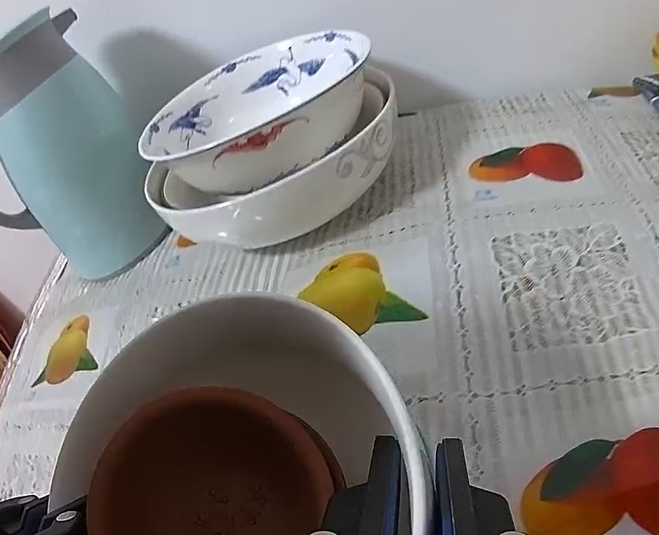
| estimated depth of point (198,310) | 14.5 cm |
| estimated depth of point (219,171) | 28.7 cm |
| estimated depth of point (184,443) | 13.2 cm |
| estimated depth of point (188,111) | 37.9 cm |
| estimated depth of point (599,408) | 18.4 cm |
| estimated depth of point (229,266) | 34.7 cm |
